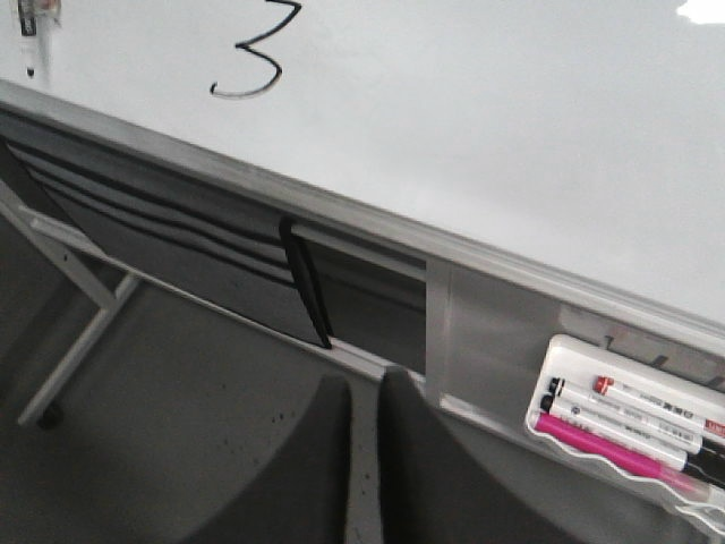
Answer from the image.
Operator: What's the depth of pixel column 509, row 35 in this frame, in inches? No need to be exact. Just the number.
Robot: 11
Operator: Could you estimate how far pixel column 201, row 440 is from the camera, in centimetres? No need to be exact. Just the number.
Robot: 116
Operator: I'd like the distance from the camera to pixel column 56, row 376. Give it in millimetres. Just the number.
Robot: 1192
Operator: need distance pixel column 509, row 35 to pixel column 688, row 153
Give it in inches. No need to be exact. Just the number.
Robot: 4
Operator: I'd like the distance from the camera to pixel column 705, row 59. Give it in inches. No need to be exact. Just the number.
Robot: 10
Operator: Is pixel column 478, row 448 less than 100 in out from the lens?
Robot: Yes.
